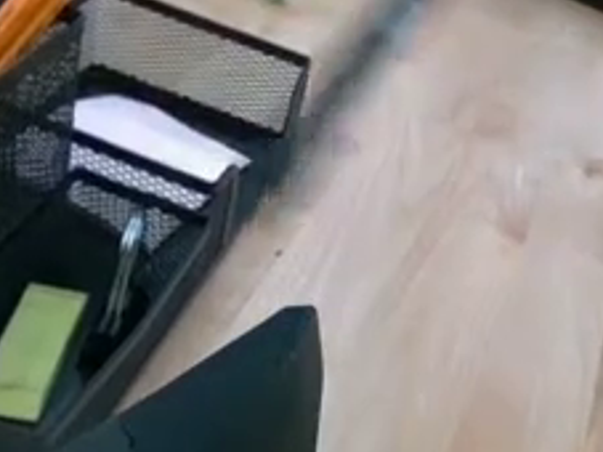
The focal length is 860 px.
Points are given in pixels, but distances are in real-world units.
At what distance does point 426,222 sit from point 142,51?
15.0 cm

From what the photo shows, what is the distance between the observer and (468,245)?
383mm

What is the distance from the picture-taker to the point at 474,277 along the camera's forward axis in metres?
0.369

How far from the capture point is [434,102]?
1.529ft

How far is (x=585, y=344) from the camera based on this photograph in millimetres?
351

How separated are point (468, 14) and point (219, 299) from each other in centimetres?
31.1

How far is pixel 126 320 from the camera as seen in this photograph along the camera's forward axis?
0.307 metres

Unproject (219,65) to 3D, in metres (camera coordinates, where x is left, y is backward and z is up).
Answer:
(0.035, -0.394, 0.072)

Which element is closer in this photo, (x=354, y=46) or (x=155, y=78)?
(x=155, y=78)

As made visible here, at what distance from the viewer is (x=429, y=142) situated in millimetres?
436

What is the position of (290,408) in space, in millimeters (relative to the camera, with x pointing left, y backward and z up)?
(1, -94, -19)

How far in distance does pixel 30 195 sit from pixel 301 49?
0.218 meters

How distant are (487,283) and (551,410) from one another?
0.066m

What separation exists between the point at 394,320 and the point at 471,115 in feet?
0.546

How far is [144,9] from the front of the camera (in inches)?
15.29

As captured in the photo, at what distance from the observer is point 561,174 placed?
1.442 ft

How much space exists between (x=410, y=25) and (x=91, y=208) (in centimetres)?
27.2

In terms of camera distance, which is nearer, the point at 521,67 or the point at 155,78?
the point at 155,78

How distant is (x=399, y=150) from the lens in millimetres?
428

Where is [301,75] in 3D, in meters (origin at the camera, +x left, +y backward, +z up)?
(-0.001, -0.373, 0.065)
